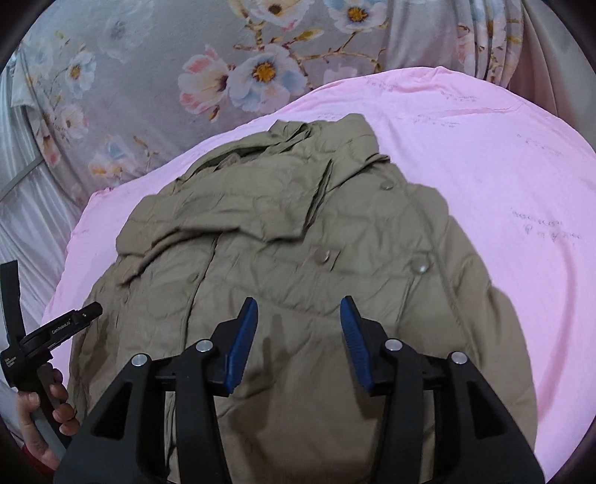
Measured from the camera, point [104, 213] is 55.5 centimetres away.
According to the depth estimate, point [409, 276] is 12.2 centimetres from the camera.
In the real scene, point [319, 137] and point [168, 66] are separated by 51.9 centimetres, point to point.
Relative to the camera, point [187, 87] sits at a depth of 48.7 centimetres.
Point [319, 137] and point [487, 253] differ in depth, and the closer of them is point [487, 253].
